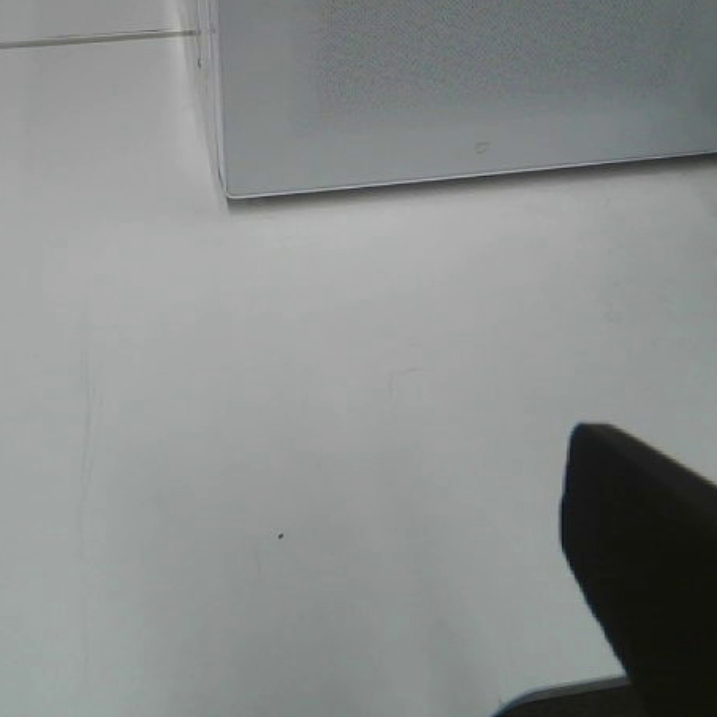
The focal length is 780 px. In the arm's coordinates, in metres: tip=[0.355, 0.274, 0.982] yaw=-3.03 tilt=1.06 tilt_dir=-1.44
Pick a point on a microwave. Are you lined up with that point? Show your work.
Microwave: at (477, 53)
Where the gripper would land if lowered vertically: below the image
Error right in the image ≈ 0.124 m
Error up in the image ≈ 0.363 m
Image right, in the arm's axes = (cos(yaw), sin(yaw)) = (cos(-3.03), sin(-3.03)) = (-0.994, -0.111)
Image up, in the arm's axes = (-sin(yaw), cos(yaw)) = (0.111, -0.994)
Move = error right × image right + error up × image up = 0.124 × (-0.994, -0.111) + 0.363 × (0.111, -0.994) = (-0.083, -0.375) m
Goal = tip + move = (0.355, 0.274) + (-0.083, -0.375) = (0.272, -0.101) m
Length of the move = √((-0.083)² + (-0.375)²) = 0.384 m
Lined up (within 0.02 m)? 0.384 ≥ 0.02, so no
